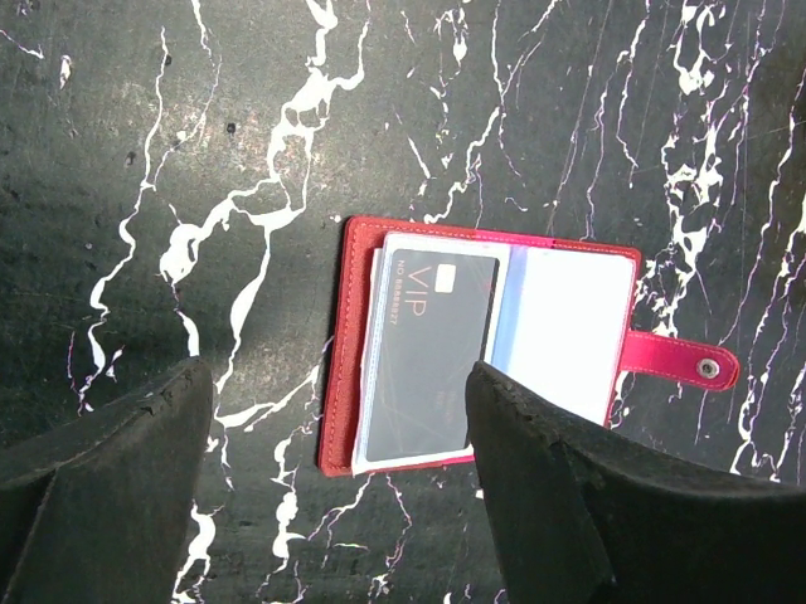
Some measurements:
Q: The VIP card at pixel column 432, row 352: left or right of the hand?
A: Right.
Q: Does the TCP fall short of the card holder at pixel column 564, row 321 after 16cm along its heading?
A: No.
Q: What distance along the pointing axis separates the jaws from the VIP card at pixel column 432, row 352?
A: Approximately 4.4cm.
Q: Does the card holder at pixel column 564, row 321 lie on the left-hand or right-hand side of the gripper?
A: Right.
